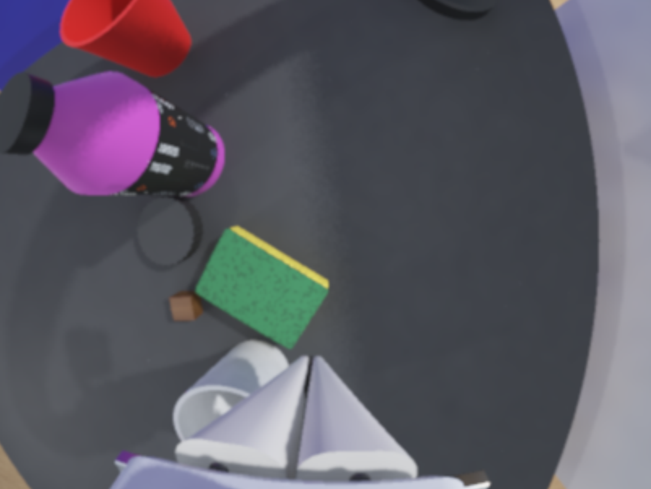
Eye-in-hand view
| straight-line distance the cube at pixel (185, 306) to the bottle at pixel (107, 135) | 158 mm |
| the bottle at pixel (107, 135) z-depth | 102 mm |
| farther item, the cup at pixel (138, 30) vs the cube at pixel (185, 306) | The cube |
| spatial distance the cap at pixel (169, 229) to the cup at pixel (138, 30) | 151 mm |
